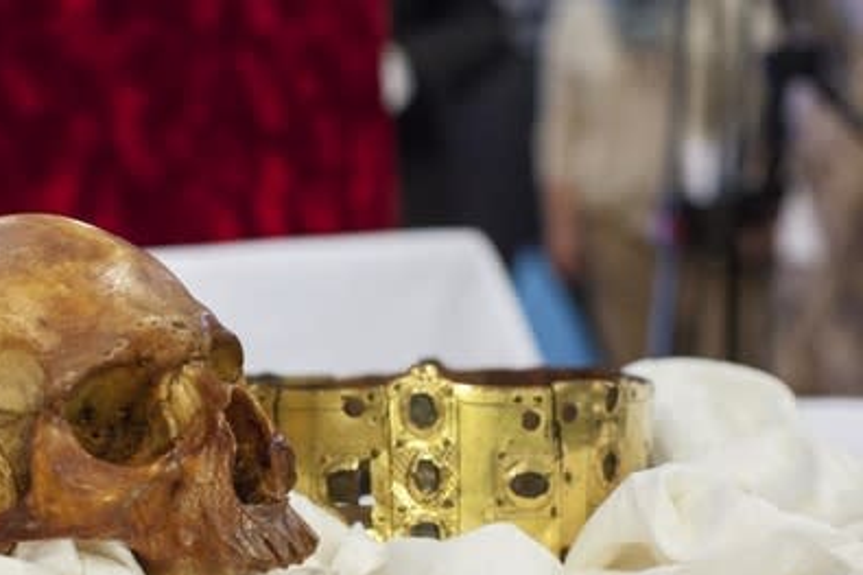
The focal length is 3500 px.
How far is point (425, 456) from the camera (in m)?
1.241
